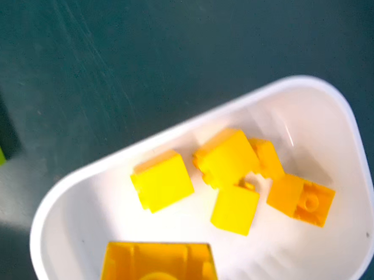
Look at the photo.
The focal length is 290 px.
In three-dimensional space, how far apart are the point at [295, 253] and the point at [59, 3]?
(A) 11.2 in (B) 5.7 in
(A) 11.2 in
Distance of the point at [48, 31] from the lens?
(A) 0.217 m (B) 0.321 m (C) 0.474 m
(A) 0.217 m
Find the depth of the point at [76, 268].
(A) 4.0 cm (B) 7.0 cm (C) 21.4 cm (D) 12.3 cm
(C) 21.4 cm
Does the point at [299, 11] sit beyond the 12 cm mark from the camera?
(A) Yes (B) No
(A) Yes
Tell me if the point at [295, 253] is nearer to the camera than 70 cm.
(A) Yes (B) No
(A) Yes
